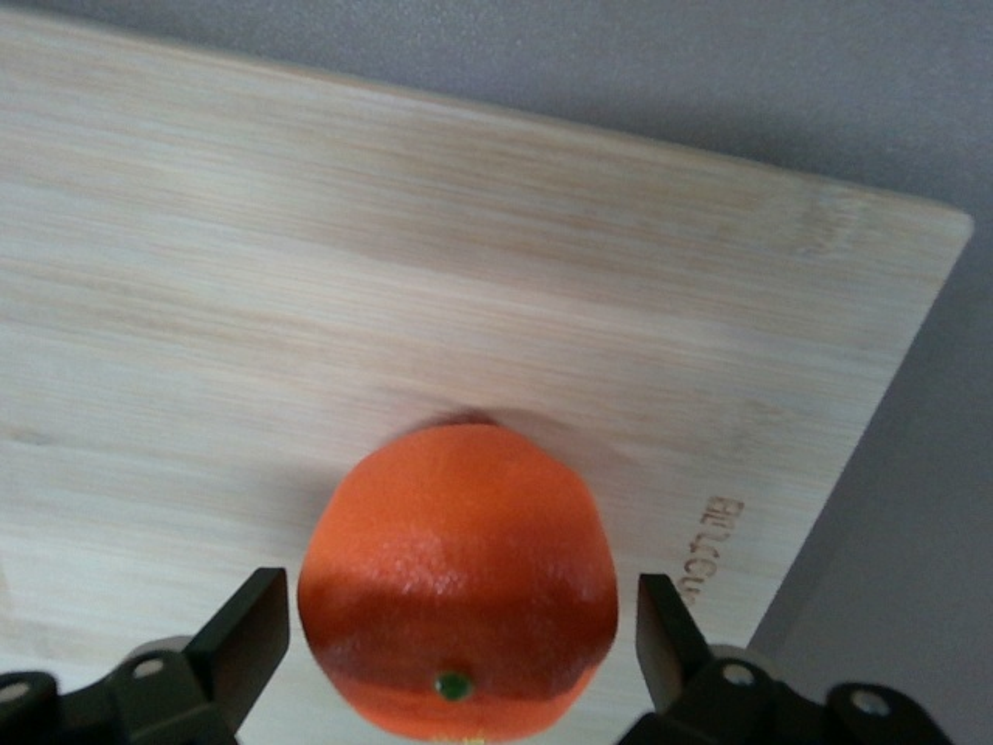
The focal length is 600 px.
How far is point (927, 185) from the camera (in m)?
0.141
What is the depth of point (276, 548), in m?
0.182
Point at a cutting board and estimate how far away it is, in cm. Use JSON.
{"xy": [270, 267], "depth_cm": 14.3}
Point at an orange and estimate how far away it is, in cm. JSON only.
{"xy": [456, 590], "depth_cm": 11.7}
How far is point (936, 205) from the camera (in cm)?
13.2
